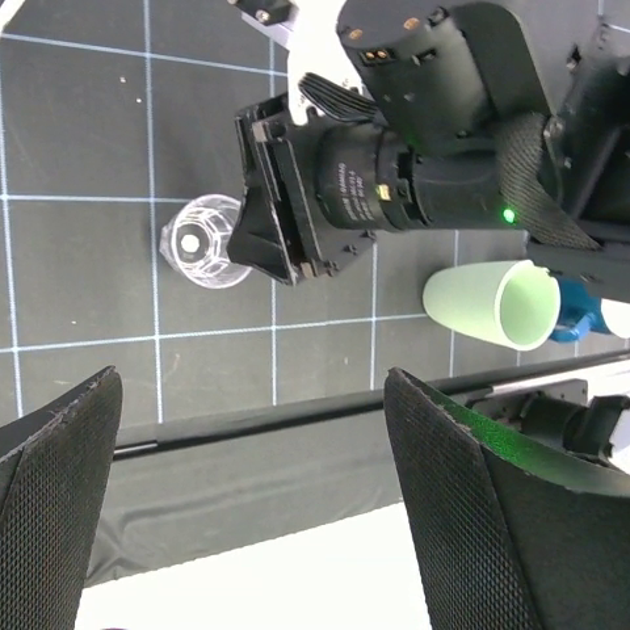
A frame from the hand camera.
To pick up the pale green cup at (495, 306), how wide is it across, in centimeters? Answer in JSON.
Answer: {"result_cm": 7.1}
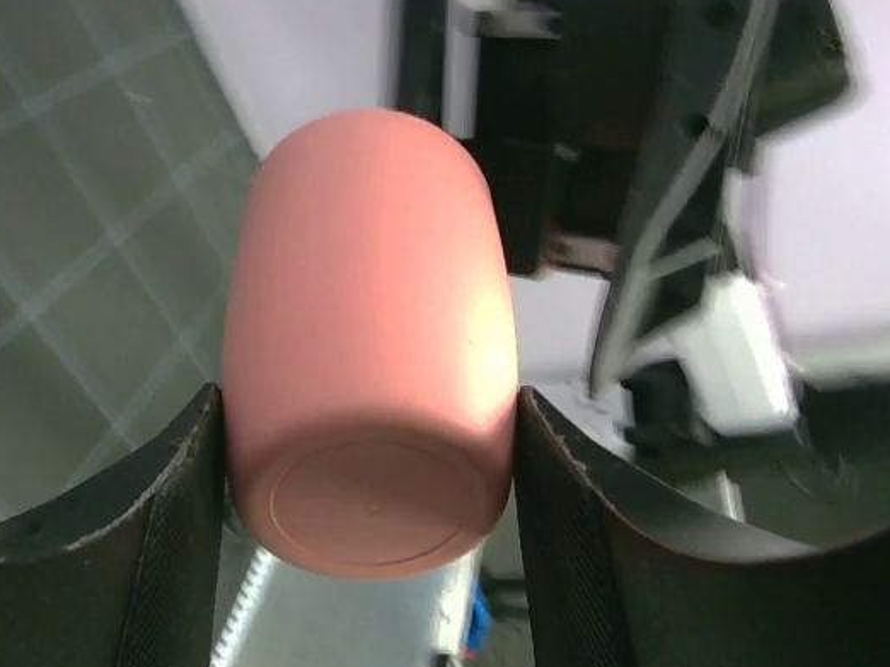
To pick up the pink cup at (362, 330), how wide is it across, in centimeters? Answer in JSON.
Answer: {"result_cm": 5.9}
